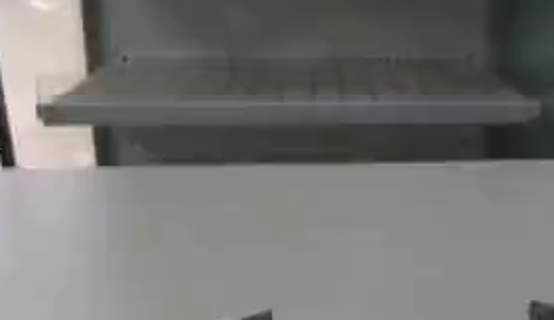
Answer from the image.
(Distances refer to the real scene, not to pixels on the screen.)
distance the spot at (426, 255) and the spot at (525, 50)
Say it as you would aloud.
one hundred two centimetres

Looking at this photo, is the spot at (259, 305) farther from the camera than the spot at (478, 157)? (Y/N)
N

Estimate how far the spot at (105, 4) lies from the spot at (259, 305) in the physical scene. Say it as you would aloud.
one hundred twenty-seven centimetres

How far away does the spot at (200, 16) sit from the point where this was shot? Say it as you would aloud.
one hundred fifty-four centimetres

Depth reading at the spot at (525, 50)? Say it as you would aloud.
one hundred thirty-four centimetres

